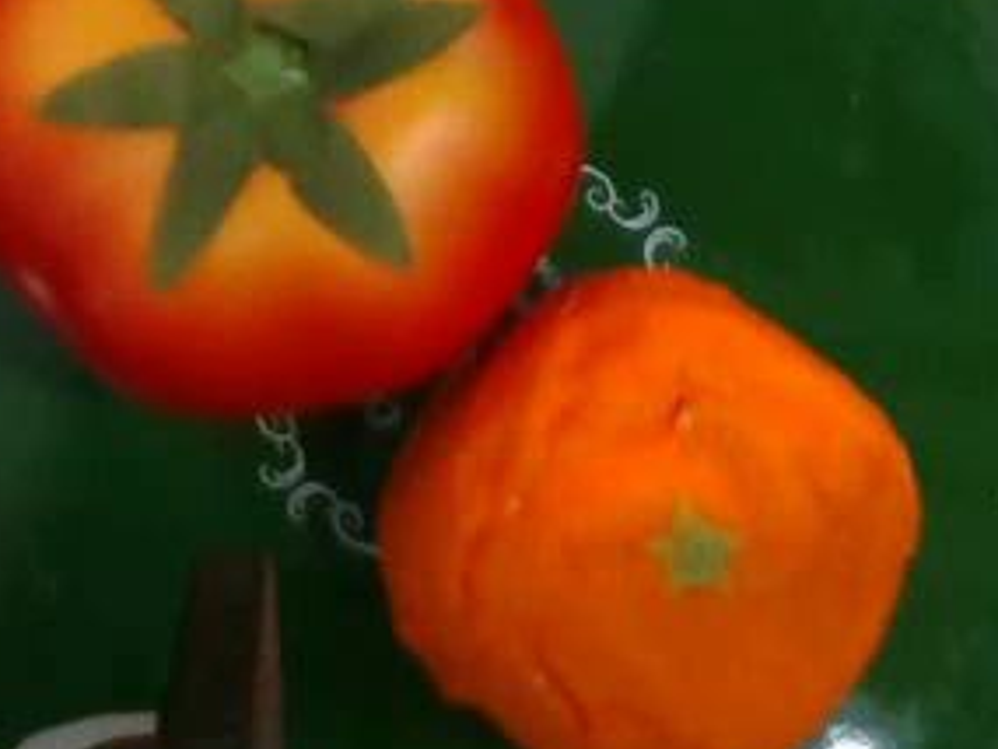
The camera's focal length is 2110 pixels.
### If this photo were mirrored horizontally, would the orange at (653, 523) appear to the left or right of the tomato at (257, 127)?
left

### Which edge of the image, left or right, should be trimmed inward to remove the orange at (653, 523) while keeping the tomato at (257, 127)?
right

### A caption banner slides in from one edge of the photo. From which edge, top or bottom, must it come to cover the tomato at (257, 127) before the orange at (653, 523)?
top

